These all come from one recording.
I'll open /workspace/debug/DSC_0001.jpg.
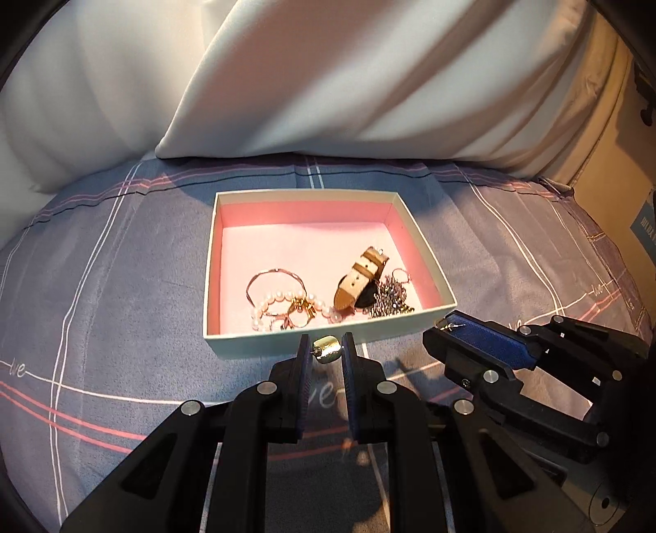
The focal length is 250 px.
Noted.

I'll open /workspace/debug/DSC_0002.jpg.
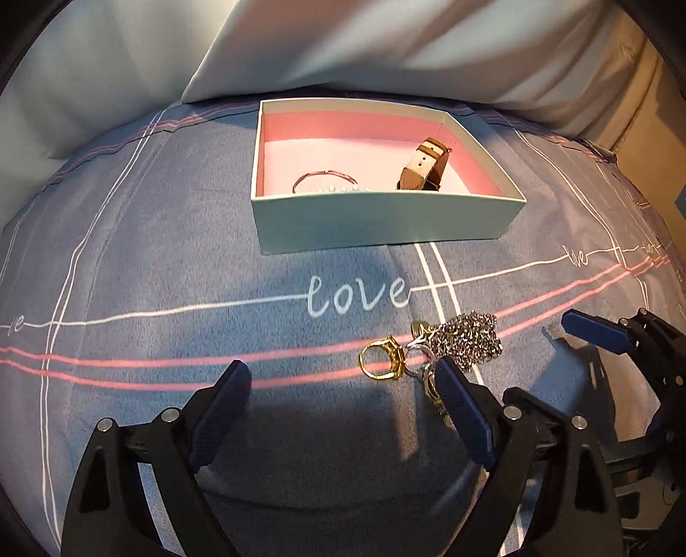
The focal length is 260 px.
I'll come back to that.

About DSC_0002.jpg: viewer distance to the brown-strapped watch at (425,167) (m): 0.161
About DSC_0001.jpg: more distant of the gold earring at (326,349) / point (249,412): gold earring at (326,349)
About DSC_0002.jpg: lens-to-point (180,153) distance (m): 0.227
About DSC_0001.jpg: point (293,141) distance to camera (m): 0.280
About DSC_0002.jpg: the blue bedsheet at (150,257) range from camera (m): 0.153
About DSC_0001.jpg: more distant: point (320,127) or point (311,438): point (320,127)
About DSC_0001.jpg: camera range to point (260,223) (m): 0.268
